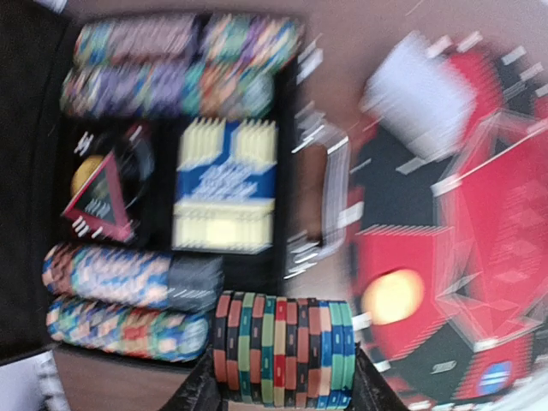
Operator: Please tell me whether the spot at (222, 285) or the spot at (241, 306) is farther from the camera. Return JSON.
Robot: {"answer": "spot at (222, 285)"}
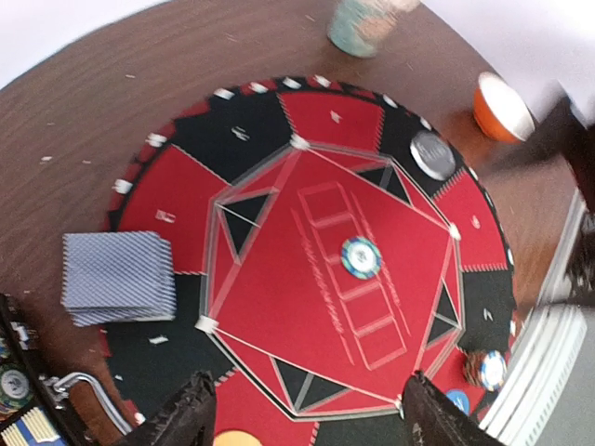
Operator: Please tell me whether the spot at (243, 267) or the spot at (553, 280) is farther from the camera. Return JSON.
Robot: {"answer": "spot at (553, 280)"}
